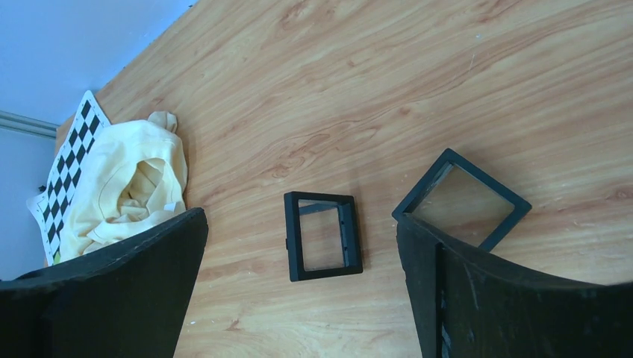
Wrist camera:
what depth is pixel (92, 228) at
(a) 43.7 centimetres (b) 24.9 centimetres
a

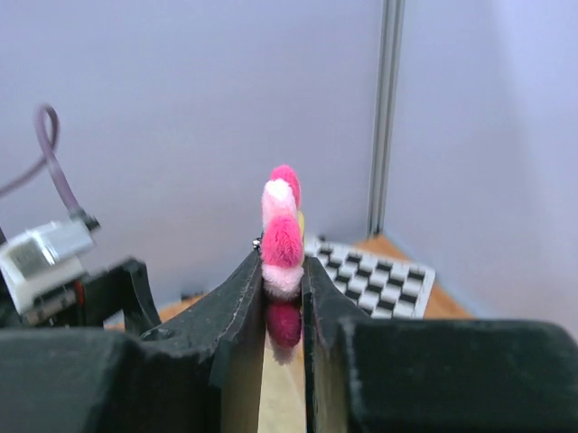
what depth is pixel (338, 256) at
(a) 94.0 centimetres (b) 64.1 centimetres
a

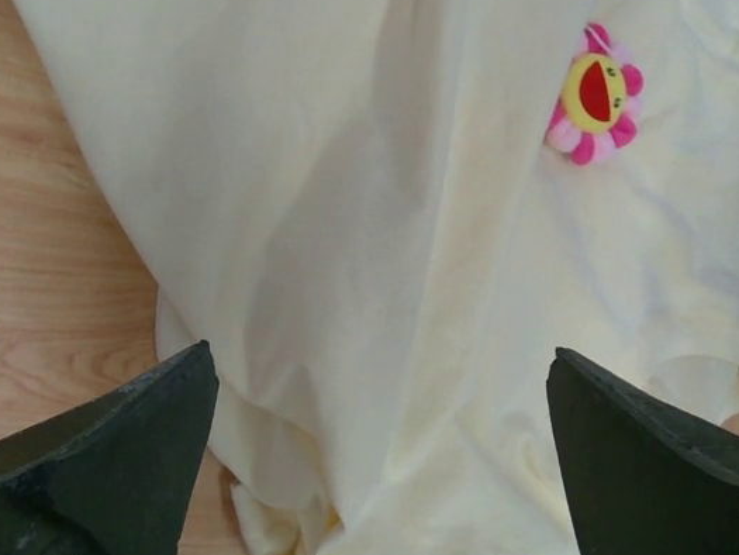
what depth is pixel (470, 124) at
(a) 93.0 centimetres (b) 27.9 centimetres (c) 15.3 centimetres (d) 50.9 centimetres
b

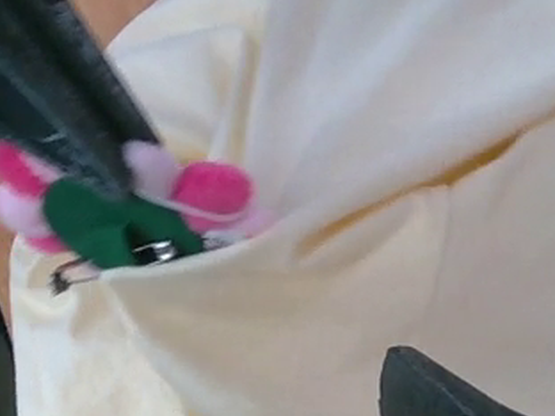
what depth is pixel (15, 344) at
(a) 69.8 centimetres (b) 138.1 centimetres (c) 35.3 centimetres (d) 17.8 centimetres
c

